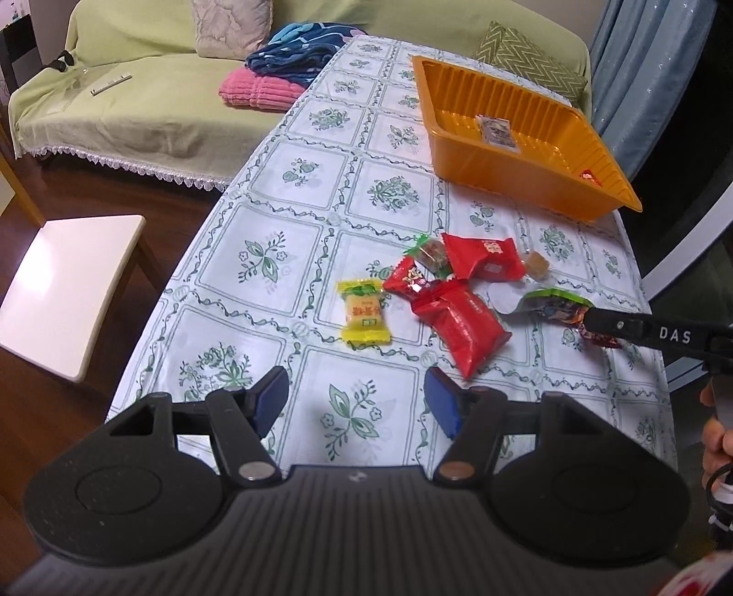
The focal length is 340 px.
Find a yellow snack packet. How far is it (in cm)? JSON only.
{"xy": [365, 325], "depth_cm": 22.3}
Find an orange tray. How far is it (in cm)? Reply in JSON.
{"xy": [558, 143], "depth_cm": 41.5}
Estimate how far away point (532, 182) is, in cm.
29.8
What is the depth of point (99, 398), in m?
0.809
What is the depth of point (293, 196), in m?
0.285
